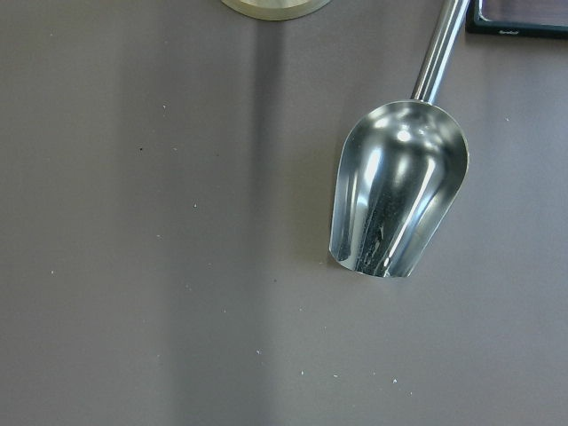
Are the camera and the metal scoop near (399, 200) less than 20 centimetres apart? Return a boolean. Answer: False
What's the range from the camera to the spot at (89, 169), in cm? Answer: 36.9 centimetres, roughly.
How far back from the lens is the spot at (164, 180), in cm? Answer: I'd estimate 36.6 centimetres.
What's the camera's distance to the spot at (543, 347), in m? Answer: The spot at (543, 347) sits about 0.351 metres away.
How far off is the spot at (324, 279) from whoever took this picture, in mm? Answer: About 360 millimetres from the camera.
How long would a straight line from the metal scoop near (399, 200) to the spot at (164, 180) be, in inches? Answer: It's about 8.0 inches.
